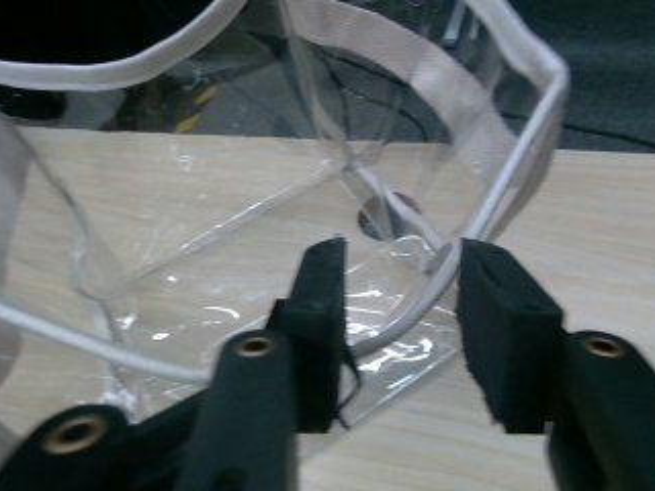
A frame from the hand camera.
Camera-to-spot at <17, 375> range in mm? around 344 millimetres
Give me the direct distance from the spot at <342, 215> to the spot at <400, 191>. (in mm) around 52 millimetres
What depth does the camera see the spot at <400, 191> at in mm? around 364 millimetres
